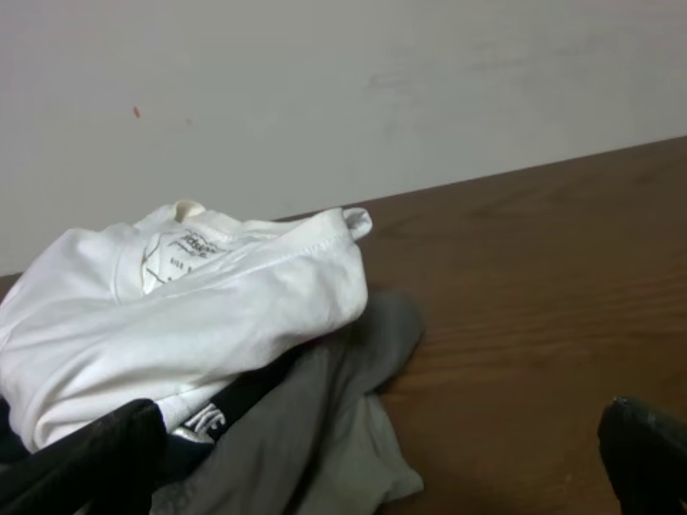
Input: Please indicate whether the white garment located at (109,334) is to the right or left of the gripper jaws in the image.
Output: left
Input: Which vertical direction in the frame gets the grey fabric located at (367,478) over to the white garment located at (109,334)?
Output: up
Input: The white garment located at (109,334) stays where it is. Does the grey fabric located at (367,478) need to be moved left or right to reach it?
Output: left
